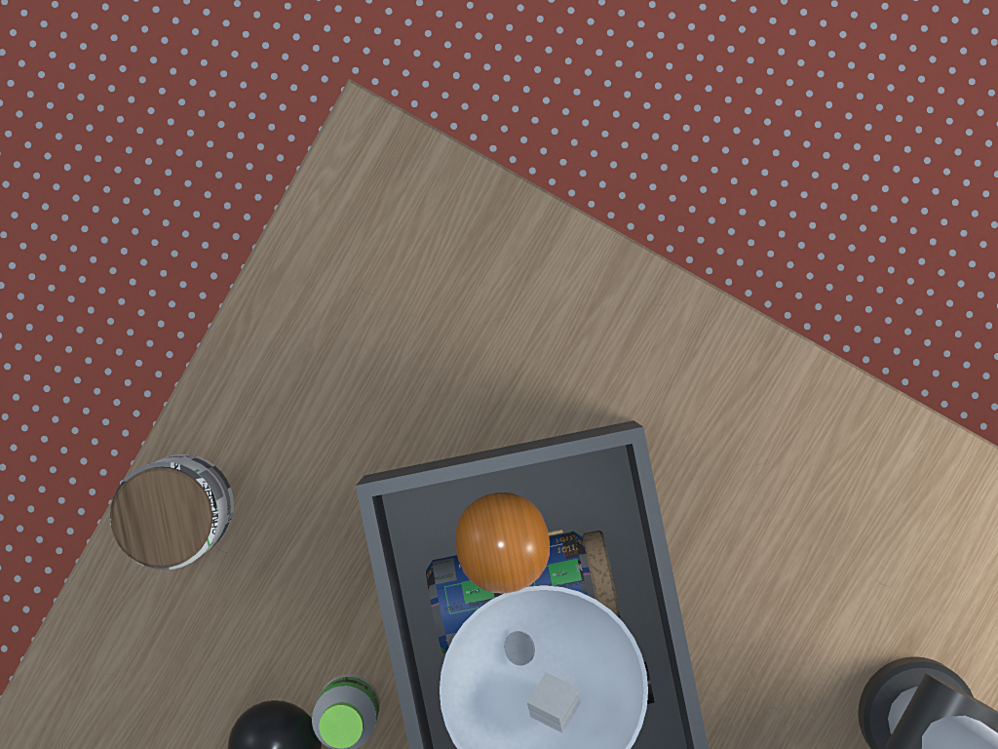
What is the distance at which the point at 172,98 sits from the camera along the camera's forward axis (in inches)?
106.13

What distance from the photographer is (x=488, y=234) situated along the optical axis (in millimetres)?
1860

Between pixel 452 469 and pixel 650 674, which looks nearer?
pixel 452 469

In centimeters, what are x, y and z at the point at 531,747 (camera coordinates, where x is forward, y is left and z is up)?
(179.1, -2.3, -26.0)

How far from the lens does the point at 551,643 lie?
1798 millimetres

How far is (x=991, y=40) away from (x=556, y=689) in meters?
1.19

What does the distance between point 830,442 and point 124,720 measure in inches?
21.76

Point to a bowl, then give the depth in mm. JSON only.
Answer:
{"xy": [561, 651], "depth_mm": 1797}

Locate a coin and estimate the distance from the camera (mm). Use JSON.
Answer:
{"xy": [519, 648], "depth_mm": 1788}

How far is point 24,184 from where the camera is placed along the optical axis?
8.849 ft

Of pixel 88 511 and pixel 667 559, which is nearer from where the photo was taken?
pixel 667 559

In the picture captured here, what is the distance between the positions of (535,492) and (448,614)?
0.12 metres

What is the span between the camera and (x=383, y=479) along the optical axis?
1.75 meters

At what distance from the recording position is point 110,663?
1.87 m

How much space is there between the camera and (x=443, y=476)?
1.74m

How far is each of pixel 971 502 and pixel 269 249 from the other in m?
0.54

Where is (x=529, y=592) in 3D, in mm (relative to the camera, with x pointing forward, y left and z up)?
(1769, -21, -150)

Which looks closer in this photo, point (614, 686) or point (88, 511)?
point (614, 686)

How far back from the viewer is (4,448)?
106.39 inches
